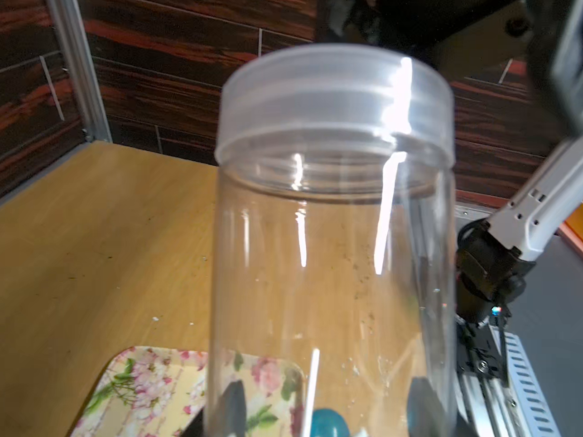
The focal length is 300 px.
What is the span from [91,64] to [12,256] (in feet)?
1.280

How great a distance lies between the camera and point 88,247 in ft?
1.559

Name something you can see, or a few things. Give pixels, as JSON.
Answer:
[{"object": "candies", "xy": [330, 424]}, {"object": "clear jar", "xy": [334, 229]}]

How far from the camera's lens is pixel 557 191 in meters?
0.315

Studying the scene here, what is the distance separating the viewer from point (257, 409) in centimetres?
6.2

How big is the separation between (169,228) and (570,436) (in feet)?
2.031

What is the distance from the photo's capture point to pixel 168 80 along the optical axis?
639mm

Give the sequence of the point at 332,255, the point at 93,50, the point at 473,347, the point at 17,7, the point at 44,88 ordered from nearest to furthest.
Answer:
1. the point at 332,255
2. the point at 473,347
3. the point at 17,7
4. the point at 44,88
5. the point at 93,50

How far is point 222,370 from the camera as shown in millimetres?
67

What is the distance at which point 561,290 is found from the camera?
0.522 meters

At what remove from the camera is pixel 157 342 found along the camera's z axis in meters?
0.380

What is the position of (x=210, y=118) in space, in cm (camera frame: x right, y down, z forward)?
(-16.7, -19.7, 66.9)

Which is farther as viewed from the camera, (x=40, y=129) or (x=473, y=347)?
(x=40, y=129)

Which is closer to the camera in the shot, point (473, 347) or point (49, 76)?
point (473, 347)

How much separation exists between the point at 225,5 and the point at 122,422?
0.586 m

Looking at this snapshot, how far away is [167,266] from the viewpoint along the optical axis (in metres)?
0.465

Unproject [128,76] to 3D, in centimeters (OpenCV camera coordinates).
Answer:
(-32.3, -26.7, 65.1)

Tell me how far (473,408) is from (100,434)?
0.410 meters
